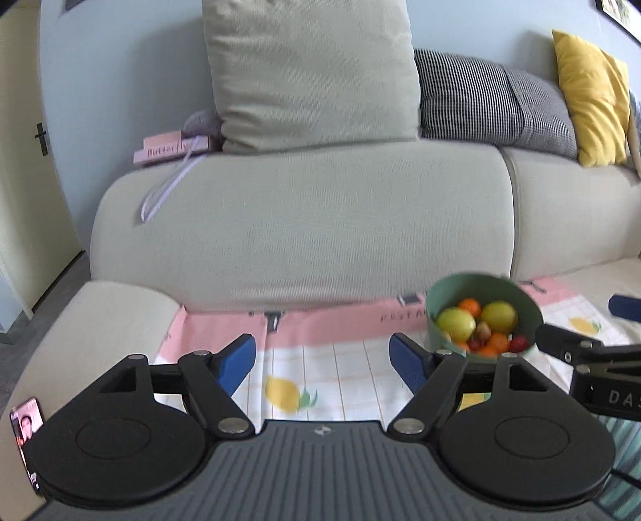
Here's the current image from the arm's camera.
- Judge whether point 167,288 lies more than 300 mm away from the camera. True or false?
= True
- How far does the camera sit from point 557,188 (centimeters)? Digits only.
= 54.2
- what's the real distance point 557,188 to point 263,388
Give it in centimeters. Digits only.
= 76.3
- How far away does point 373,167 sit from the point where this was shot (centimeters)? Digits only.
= 52.9
